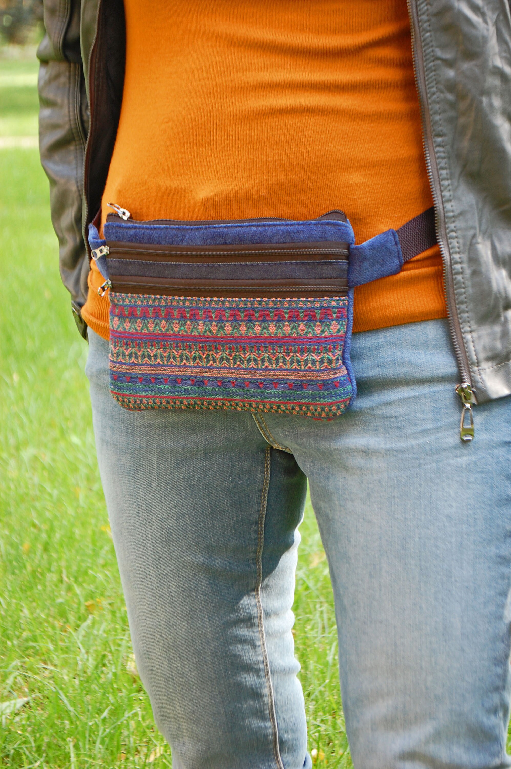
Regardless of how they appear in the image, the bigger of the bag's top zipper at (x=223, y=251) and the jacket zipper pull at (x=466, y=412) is the bag's top zipper.
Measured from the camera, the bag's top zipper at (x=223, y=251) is 42.3 in away.
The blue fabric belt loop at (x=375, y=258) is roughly 1.4 in across.
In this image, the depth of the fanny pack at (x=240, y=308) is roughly 42.5 in.
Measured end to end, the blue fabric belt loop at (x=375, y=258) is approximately 2.3 in.
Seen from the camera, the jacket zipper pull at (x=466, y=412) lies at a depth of 41.1 in.
